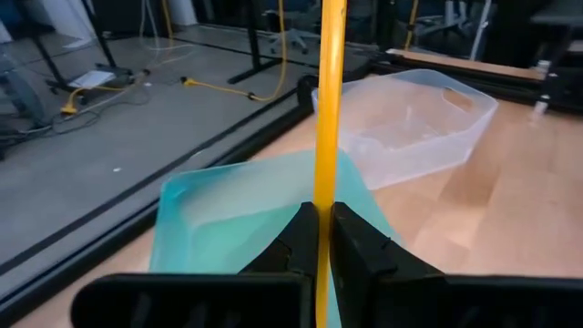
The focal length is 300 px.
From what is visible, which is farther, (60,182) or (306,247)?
(60,182)

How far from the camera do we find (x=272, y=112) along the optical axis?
2335 millimetres

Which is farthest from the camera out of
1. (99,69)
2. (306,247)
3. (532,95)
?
(99,69)

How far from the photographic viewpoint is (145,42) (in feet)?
13.930

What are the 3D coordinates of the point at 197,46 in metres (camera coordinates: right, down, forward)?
(-1.309, -1.635, 3.963)

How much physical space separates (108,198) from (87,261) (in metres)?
1.574

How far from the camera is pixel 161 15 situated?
4310 mm

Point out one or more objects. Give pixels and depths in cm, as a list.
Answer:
- yellow pencil (325,137): 9.2 cm

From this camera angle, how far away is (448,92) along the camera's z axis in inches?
16.51

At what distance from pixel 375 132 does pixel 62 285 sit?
42.4 centimetres

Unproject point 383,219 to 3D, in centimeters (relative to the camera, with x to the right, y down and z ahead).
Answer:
(7.3, 4.2, 24.0)

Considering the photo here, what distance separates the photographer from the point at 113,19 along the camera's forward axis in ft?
12.126

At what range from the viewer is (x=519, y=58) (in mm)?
778

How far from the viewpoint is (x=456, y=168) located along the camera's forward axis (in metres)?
0.383

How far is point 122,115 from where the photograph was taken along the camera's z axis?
2433 mm

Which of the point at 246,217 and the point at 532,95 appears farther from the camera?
the point at 532,95

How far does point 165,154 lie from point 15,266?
0.918 meters

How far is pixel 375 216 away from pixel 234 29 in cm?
488.8
